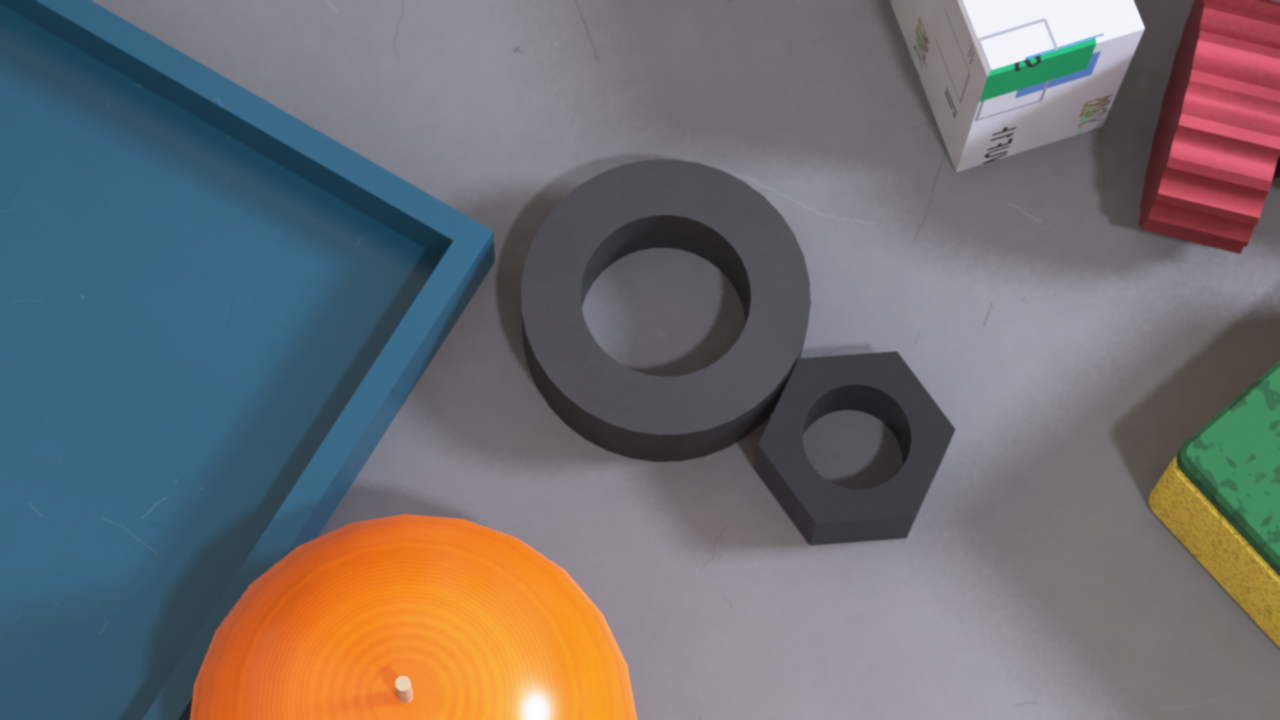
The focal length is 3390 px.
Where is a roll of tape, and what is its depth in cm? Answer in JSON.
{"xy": [686, 223], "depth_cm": 64.4}
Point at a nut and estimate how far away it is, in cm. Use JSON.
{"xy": [877, 397], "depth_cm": 63.9}
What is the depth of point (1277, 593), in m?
0.62
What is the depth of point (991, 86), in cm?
62.3
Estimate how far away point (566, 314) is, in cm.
63.5
